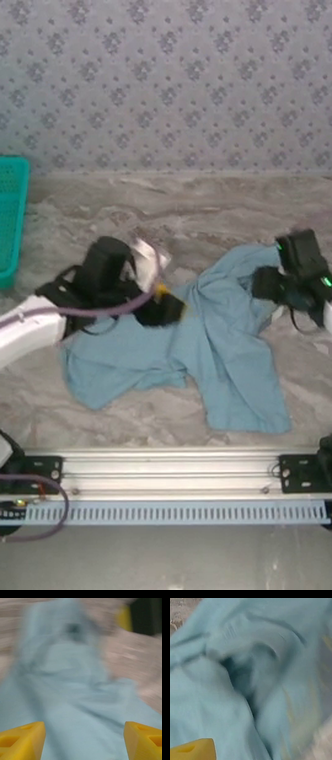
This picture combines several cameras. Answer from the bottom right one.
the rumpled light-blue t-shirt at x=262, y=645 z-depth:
183 mm
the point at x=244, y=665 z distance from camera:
202 mm
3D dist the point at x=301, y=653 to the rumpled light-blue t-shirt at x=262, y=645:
35 mm
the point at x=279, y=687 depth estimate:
192 mm
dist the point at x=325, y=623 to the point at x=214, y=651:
100 mm
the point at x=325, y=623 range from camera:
178 mm
